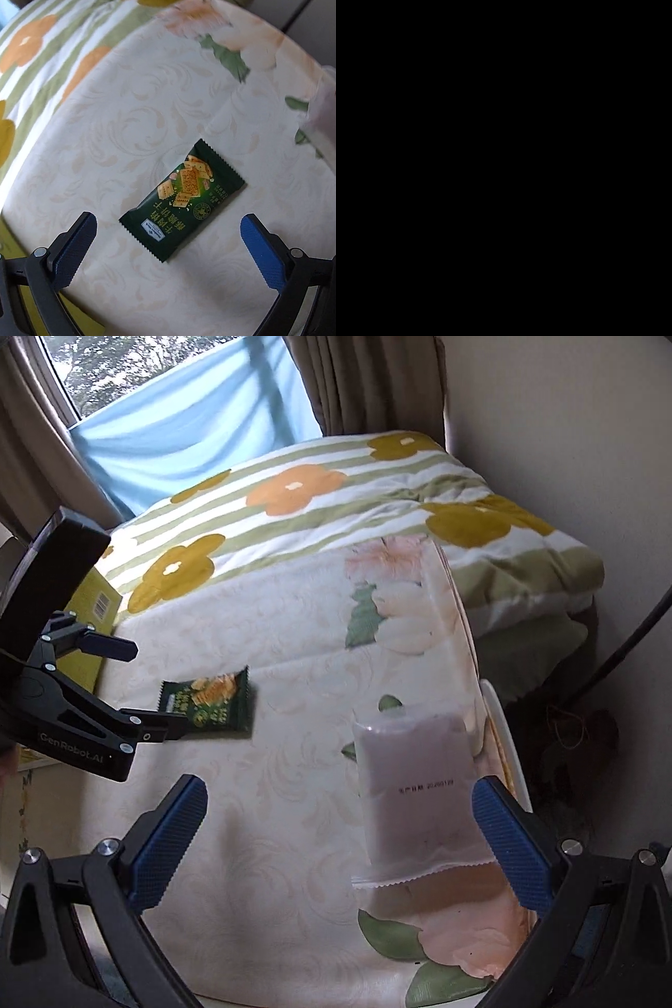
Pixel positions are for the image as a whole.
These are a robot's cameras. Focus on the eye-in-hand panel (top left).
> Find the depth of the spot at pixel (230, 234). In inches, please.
5.8 inches
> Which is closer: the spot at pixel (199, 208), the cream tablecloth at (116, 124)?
the spot at pixel (199, 208)
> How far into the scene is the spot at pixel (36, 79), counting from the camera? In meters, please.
0.379 meters
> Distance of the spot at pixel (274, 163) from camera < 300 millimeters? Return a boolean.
true
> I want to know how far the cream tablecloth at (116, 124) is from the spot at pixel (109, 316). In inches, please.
7.8 inches
